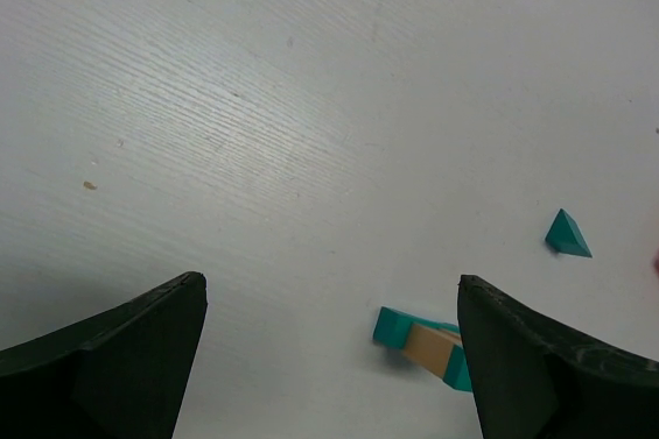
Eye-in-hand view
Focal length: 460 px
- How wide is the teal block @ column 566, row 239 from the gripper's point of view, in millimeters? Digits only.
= 26
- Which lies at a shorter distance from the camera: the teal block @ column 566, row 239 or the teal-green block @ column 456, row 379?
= teal-green block
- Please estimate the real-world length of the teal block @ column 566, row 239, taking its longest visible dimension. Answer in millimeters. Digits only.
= 40
